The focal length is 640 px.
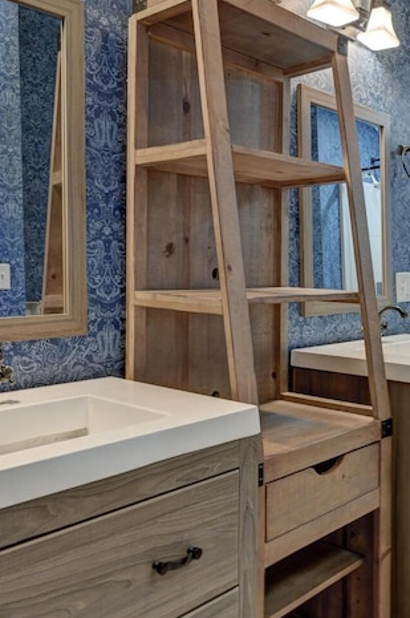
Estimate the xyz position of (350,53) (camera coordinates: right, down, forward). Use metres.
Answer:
(0.53, -0.93, 2.26)

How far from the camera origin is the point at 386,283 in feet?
8.03

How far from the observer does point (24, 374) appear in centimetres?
142

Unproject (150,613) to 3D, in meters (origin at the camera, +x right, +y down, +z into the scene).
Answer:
(-0.08, 0.48, 1.07)

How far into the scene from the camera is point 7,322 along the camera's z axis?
1374 mm

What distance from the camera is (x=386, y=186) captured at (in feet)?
8.03

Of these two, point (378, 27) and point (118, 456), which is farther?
point (378, 27)

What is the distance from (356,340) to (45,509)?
1.60m

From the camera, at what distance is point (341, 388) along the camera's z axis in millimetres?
1939

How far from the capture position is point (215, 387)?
69.4 inches

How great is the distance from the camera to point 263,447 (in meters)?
1.43

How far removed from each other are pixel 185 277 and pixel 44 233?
409 millimetres

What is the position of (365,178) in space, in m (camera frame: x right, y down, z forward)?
(0.60, -0.49, 2.33)

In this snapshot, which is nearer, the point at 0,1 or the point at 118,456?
the point at 118,456

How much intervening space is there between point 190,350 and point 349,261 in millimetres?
842

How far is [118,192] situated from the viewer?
157 cm

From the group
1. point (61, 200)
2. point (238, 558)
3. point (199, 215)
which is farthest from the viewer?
point (199, 215)

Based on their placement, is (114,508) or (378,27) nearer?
(114,508)

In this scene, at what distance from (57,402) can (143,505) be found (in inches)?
14.1

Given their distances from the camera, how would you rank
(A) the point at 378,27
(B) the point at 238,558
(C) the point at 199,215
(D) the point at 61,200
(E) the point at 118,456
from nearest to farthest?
(E) the point at 118,456 < (B) the point at 238,558 < (D) the point at 61,200 < (C) the point at 199,215 < (A) the point at 378,27

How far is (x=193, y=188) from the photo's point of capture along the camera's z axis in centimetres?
170

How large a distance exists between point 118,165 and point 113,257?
0.22 metres

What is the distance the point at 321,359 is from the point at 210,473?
2.94ft
